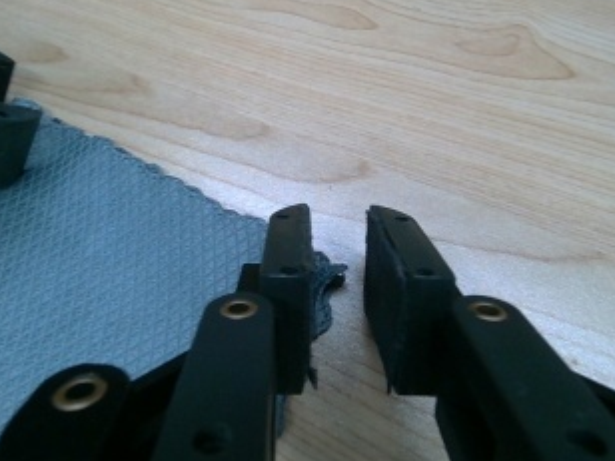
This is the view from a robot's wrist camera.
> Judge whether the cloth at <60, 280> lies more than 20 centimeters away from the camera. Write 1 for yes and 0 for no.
0
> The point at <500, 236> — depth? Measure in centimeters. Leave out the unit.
11.6
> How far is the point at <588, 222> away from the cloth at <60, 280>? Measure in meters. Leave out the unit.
0.142
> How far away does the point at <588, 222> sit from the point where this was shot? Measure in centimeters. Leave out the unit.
11.7
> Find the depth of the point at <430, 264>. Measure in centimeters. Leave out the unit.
7.4
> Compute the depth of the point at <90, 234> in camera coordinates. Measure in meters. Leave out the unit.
0.121
